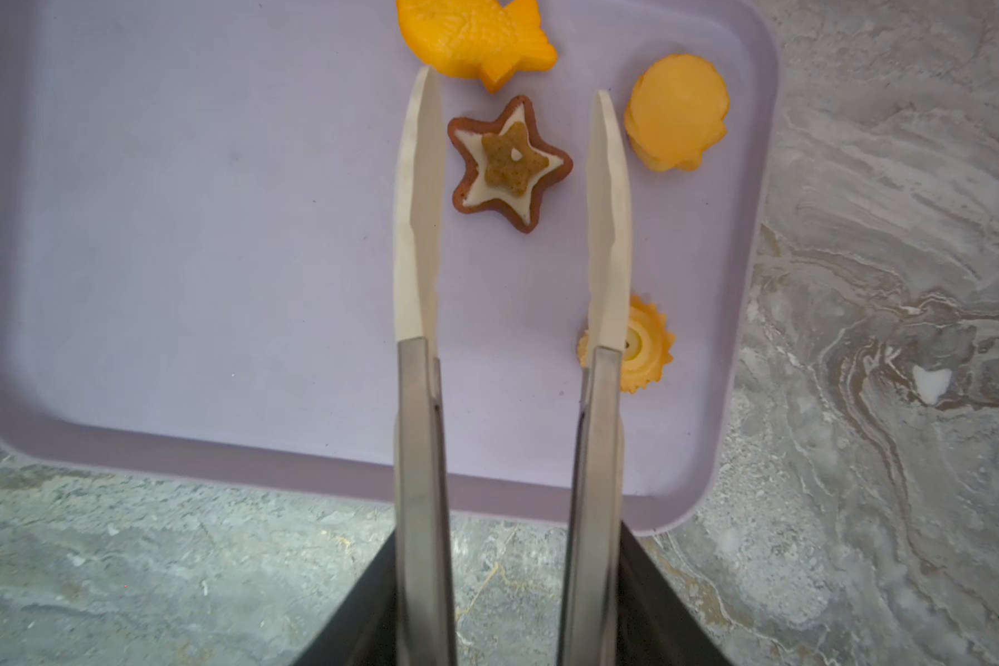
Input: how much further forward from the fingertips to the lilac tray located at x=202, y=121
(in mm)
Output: 110 millimeters
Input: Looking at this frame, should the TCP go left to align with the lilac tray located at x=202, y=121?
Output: Yep
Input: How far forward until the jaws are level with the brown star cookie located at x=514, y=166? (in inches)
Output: 4.0 inches
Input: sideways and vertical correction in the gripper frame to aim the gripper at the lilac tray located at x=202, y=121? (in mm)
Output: Left 134 millimeters, up 90 millimeters
